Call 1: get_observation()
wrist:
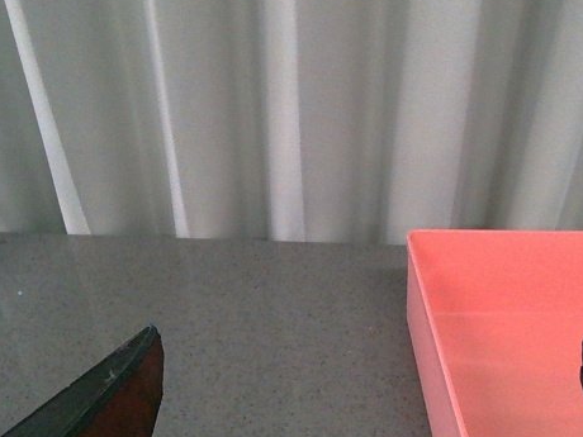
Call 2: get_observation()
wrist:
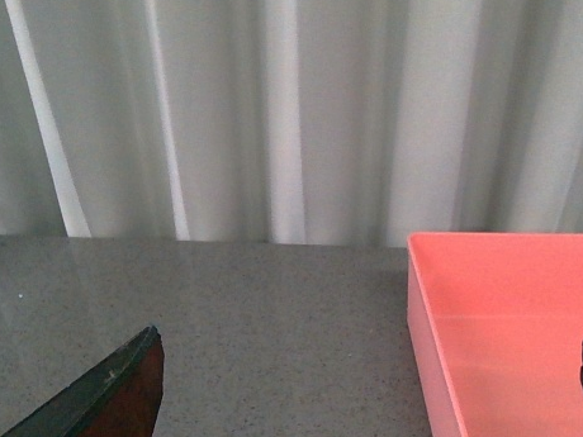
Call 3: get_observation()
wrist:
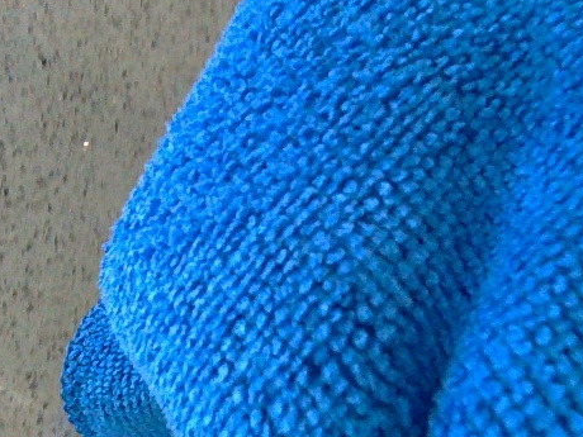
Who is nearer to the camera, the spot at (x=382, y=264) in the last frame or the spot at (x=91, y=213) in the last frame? the spot at (x=382, y=264) in the last frame
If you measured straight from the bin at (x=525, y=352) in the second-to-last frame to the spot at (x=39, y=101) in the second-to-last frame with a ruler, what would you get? 62.3 centimeters
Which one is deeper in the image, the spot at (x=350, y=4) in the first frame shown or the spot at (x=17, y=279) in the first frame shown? the spot at (x=17, y=279) in the first frame shown
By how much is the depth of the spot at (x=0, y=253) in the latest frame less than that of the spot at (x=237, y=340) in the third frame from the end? 33.1 centimeters
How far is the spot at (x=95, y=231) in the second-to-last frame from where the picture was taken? 73.3 centimeters
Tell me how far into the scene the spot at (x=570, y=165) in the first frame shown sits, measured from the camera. 59.6 centimeters
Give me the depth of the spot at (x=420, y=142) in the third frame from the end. 62.2 centimeters
